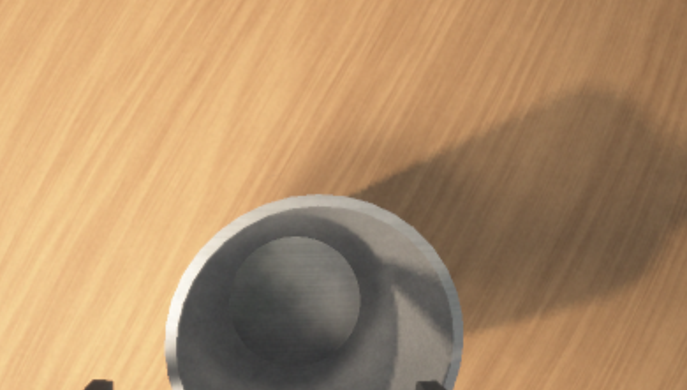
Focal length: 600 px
For this image, is the cup at (x=312, y=339) less than 110mm away from the camera? Reply YES or NO. -> NO
The point at (x=636, y=150) is how far from the camera? (Unit: millimeters) Digits only. -> 256
For this image, determine the depth of the point at (x=293, y=353). (Unit: millimeters) Digits only. -> 225
